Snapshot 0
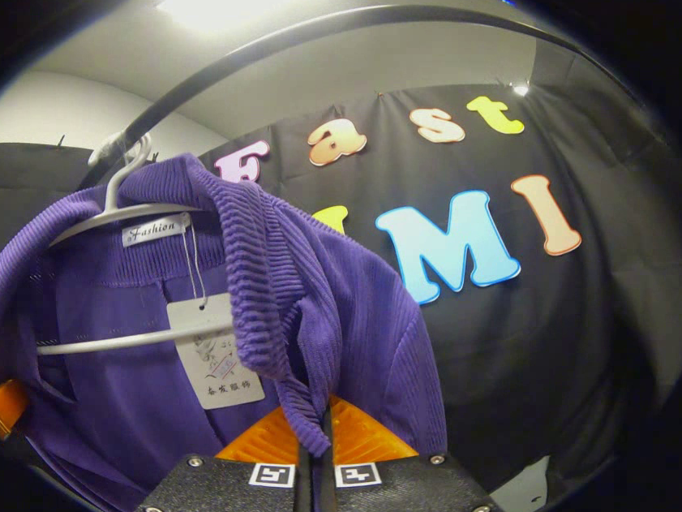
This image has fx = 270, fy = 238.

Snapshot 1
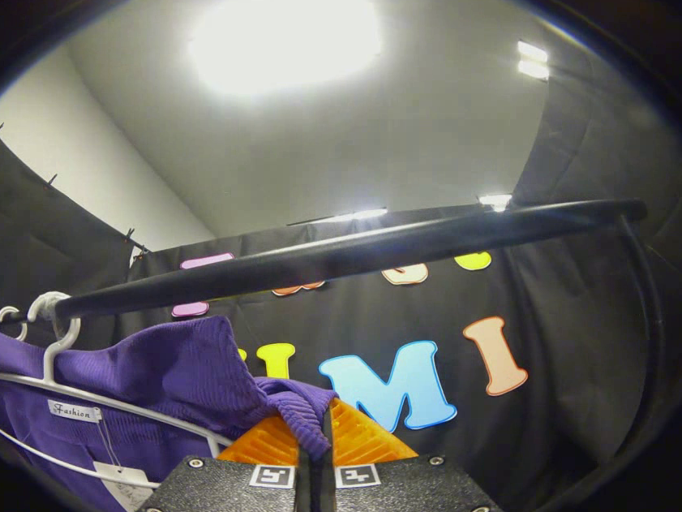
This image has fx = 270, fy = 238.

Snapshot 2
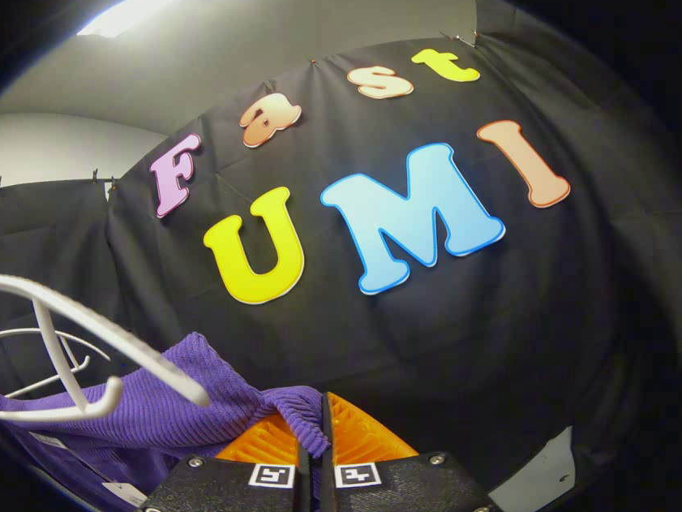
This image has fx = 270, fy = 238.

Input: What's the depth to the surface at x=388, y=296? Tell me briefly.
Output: I'd estimate 19.4 inches.
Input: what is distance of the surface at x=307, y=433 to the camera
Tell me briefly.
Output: I'd say 3.2 inches.
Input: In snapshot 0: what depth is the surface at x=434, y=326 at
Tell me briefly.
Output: Somewhere near 22.3 inches.
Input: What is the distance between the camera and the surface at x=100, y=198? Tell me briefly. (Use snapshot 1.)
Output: Close to 49.1 inches.
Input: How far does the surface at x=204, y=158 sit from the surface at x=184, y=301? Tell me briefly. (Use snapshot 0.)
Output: That's roughly 48.1 inches.
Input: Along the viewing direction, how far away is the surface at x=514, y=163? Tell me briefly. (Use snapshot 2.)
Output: 18.3 inches, roughly.
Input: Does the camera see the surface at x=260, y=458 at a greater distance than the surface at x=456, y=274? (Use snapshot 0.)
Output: no
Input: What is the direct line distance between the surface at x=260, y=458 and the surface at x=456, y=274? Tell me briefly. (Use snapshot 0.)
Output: That's roughly 24.2 inches.
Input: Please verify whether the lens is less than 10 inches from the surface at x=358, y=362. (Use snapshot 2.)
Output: no
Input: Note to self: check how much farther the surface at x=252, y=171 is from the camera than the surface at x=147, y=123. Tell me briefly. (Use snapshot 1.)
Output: I'd say 30.6 inches.
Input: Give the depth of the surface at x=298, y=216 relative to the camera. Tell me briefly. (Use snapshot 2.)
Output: 23.3 inches.
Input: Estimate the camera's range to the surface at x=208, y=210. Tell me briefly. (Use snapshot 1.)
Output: 100.1 inches, roughly.
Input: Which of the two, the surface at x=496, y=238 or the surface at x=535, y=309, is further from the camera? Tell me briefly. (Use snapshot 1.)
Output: The surface at x=535, y=309 is further away.
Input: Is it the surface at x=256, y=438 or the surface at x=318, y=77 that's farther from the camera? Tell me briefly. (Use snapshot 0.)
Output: My answer is the surface at x=318, y=77.
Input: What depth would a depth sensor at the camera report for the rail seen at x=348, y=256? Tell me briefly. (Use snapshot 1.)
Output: The rail seen at x=348, y=256 sits about 3.7 inches away.
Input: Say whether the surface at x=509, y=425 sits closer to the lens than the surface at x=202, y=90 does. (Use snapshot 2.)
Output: yes
